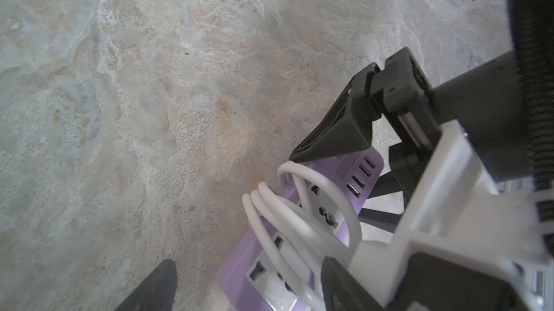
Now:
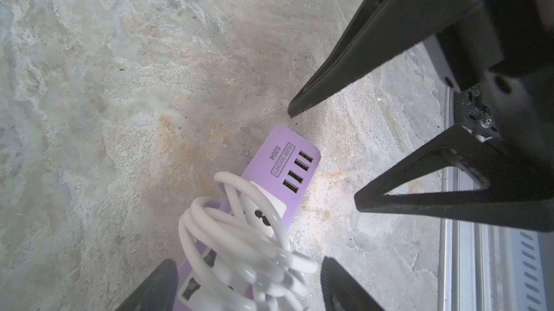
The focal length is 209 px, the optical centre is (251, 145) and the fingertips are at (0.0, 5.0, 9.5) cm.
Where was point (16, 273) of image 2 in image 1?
[90, 223]
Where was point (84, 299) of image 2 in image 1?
[143, 256]
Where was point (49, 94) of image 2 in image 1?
[124, 70]
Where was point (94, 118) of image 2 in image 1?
[161, 95]
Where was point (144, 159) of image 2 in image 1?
[201, 138]
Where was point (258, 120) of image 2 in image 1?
[309, 114]
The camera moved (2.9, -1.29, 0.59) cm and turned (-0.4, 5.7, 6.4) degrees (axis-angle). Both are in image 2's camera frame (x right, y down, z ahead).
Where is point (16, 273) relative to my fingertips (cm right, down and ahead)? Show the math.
Same point in image 1: (90, 223)
Lens distortion: small
Without the rotation = (90, 223) rotated by (0.4, -5.7, -6.4) degrees = (65, 248)
Parallax in x = 65 - 16 = 49 px
Pixels from centre = 65 - 251 = -186 px
Depth = (focal length * move right - pixels from centre * move ahead) / parallax = (209 * 2.9 - (-186) * 0.59) / 49 = (606.1 - (-109.74)) / 49 = 715.84 / 49 = 14.6 cm
Right of the camera ≈ -16.5 cm
Down from the camera ≈ 8.4 cm
Offset = (right, down, depth) - fingertips = (-16.5, 8.4, 14.6) - (0.0, 5.0, 9.5) = (-16.5, 3.4, 5.1) cm
If I closed now, would that point be between the fingertips? no
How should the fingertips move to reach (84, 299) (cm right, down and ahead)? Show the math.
Same point in image 1: (143, 256)
Lens distortion: small
Without the rotation = (143, 256) rotated by (0.4, -5.7, -6.4) degrees = (130, 273)
Parallax in x = 130 - 84 = 46 px
Pixels from centre = 130 - 251 = -121 px
Depth = (focal length * move right - pixels from centre * move ahead) / parallax = (209 * 2.9 - (-121) * 0.59) / 46 = (606.1 - (-71.39)) / 46 = 677.49 / 46 = 14.7 cm
Right of the camera ≈ -11.8 cm
Down from the camera ≈ 10.2 cm
Offset = (right, down, depth) - fingertips = (-11.8, 10.2, 14.7) - (0.0, 5.0, 9.5) = (-11.8, 5.2, 5.2) cm
If I closed now, would that point be between the fingertips? no
